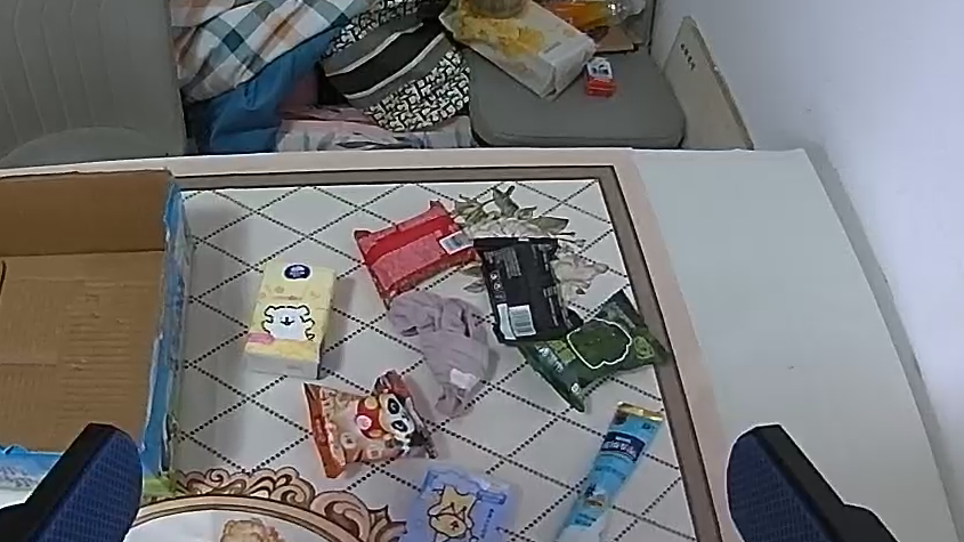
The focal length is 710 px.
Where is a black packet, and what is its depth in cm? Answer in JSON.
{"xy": [520, 288], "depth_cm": 63.0}
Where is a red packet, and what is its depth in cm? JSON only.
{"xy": [414, 248], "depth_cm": 63.5}
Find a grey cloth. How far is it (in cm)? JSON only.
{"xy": [446, 345], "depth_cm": 59.0}
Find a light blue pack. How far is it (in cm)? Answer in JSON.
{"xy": [454, 527], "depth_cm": 48.7}
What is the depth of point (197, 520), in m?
0.49
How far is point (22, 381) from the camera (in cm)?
53.3
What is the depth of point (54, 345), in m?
0.56
